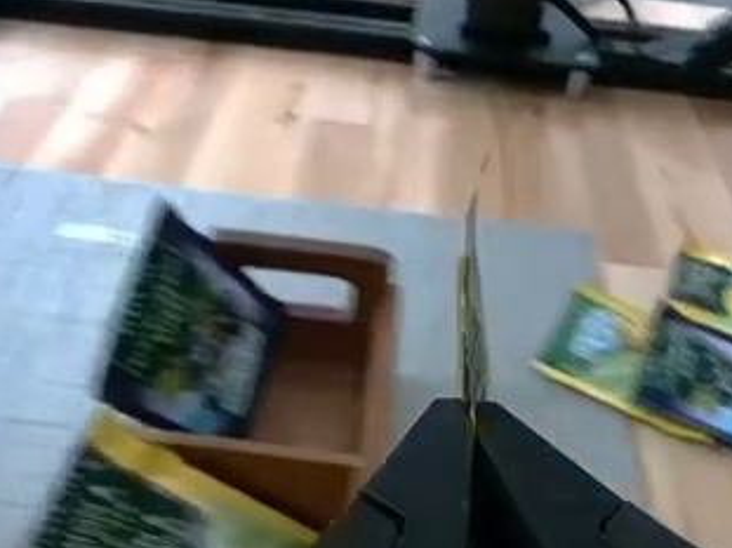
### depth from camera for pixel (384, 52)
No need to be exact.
Approximately 0.56 meters.

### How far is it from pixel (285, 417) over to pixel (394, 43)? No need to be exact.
About 0.34 meters, straight-line.

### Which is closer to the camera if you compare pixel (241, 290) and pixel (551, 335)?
Pixel (241, 290).

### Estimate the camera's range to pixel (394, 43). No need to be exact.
Close to 0.55 meters.

